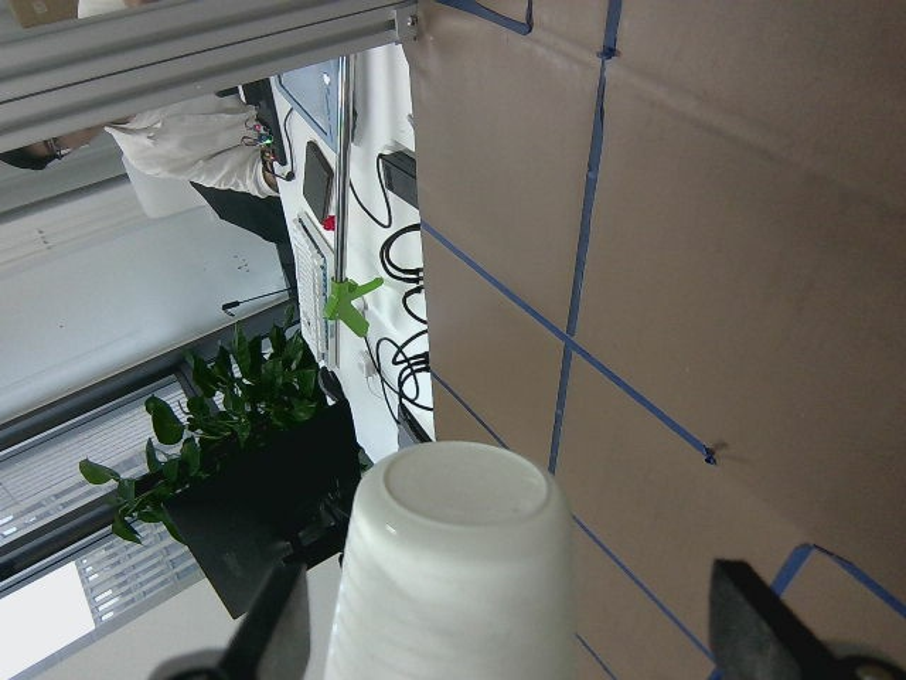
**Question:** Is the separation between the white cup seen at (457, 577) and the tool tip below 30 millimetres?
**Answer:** yes

